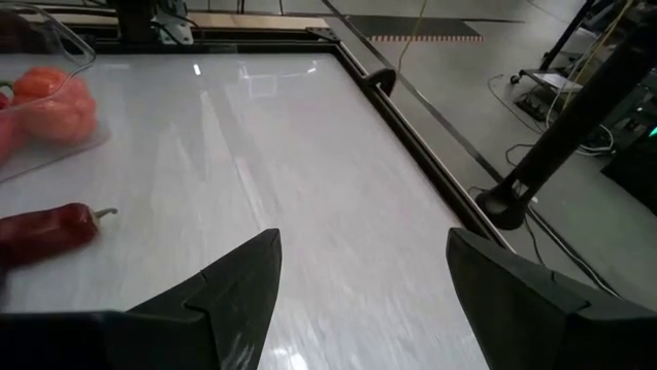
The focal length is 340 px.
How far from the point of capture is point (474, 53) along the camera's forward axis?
3246mm

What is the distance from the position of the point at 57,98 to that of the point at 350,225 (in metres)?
0.355

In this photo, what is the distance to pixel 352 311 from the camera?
0.336 metres

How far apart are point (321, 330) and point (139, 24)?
562 millimetres

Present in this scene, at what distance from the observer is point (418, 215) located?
44.2 cm

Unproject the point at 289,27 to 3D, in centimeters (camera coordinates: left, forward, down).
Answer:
(8.6, 73.6, -34.6)

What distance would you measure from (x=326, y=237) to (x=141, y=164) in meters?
0.245

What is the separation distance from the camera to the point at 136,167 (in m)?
0.409

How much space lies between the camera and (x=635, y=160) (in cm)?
213.2

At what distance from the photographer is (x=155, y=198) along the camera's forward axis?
38.3 cm

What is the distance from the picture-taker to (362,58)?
268.3 cm

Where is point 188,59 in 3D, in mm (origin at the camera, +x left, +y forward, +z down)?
(249, 597, -223)

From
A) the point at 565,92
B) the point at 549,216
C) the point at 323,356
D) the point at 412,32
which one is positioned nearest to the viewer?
the point at 323,356

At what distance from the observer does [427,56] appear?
9.759 ft

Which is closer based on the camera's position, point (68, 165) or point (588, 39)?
point (68, 165)

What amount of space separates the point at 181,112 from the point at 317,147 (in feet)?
0.678

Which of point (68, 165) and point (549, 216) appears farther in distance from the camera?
point (549, 216)

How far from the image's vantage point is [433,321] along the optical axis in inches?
13.55

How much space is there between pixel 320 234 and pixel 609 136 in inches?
113.55

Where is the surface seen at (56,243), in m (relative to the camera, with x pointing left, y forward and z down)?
(0.251, 0.308, 0.054)

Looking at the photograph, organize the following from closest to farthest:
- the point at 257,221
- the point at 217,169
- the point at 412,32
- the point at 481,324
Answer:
the point at 481,324, the point at 257,221, the point at 217,169, the point at 412,32

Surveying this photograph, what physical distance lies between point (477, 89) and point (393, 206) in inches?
105.05

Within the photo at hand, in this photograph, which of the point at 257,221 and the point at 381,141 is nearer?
the point at 257,221
